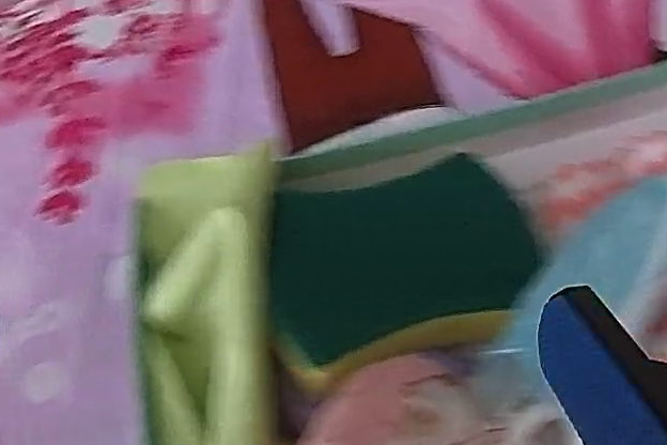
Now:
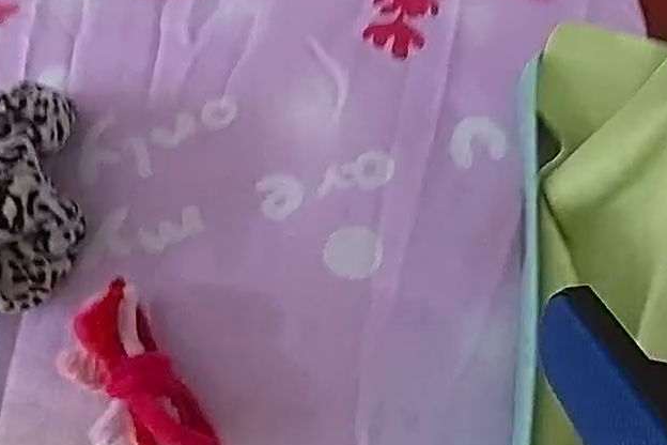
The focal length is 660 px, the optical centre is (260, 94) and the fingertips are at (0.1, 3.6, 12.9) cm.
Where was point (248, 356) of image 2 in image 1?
out of view
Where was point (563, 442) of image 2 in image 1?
out of view
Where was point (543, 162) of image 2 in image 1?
[141, 288]
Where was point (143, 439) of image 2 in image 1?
out of view
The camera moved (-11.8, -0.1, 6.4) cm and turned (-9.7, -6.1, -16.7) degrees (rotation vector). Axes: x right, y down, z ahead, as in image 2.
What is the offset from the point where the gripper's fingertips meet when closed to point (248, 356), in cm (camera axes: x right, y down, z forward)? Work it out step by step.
Same point in image 1: out of view, so can't triangulate
Depth by eye ≈ 19.2 cm
Right of the camera ≈ -0.4 cm
Down from the camera ≈ 8.1 cm
Offset = (right, down, depth) - fingertips = (-0.4, 8.1, 19.2) - (0.1, 3.6, 12.9) = (-0.5, 4.5, 6.3) cm
Between the fingers? no
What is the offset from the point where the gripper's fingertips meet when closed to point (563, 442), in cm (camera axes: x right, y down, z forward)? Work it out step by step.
Same point in image 1: out of view, so can't triangulate
Depth by eye ≈ 14.8 cm
Right of the camera ≈ 8.3 cm
Down from the camera ≈ 9.5 cm
Offset = (right, down, depth) - fingertips = (8.3, 9.5, 14.8) - (0.1, 3.6, 12.9) = (8.2, 5.9, 1.9) cm
Between the fingers? no
